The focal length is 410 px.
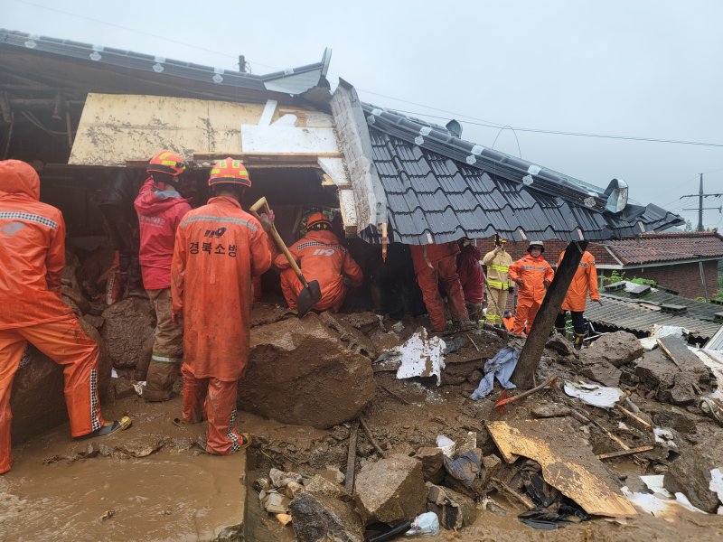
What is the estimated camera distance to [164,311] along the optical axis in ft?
13.2

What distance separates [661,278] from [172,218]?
65.0 ft

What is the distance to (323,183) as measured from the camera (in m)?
4.24

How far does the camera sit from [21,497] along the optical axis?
262cm

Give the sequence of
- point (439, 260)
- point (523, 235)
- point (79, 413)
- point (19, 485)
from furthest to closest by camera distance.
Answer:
point (439, 260)
point (523, 235)
point (79, 413)
point (19, 485)

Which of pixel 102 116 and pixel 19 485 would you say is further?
pixel 102 116

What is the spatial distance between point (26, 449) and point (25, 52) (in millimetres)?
3713

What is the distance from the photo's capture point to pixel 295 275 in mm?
4594

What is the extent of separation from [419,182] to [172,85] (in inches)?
118

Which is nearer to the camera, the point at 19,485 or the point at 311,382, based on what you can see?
the point at 19,485

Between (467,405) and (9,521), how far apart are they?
4048 millimetres

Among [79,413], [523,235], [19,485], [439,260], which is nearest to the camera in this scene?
[19,485]

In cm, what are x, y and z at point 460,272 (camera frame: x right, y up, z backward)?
(159, -2, -663)

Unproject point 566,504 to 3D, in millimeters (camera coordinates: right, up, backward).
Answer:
(1775, -2025, -3580)

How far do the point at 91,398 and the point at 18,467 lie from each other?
23.7 inches

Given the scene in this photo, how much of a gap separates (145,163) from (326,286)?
2231 millimetres

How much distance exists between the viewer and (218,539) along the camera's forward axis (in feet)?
7.70

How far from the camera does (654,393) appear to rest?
5766mm

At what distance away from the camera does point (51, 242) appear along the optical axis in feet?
10.6

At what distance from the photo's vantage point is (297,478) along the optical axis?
3480 mm

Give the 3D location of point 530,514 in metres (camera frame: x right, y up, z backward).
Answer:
(1.43, -2.05, -3.47)

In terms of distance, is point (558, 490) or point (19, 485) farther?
point (558, 490)

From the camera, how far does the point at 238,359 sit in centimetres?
341
